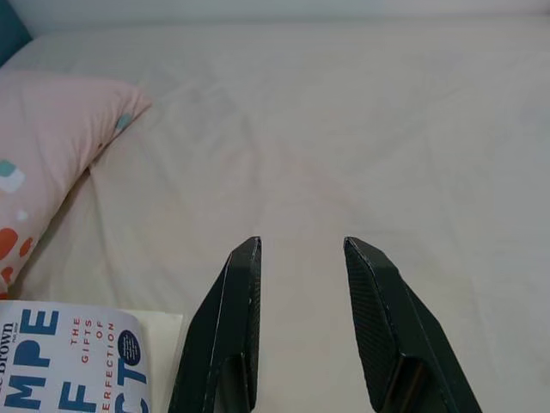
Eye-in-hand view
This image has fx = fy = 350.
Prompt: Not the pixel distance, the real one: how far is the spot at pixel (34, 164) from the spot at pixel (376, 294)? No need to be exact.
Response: 20 inches

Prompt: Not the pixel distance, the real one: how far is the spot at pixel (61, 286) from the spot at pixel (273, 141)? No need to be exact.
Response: 14 inches

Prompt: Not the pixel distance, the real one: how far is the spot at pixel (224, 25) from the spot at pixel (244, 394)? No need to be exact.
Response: 36 inches

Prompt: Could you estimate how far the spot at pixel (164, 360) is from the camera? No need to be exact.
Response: 14 inches

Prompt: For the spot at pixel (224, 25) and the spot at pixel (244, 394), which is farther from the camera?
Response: the spot at pixel (224, 25)

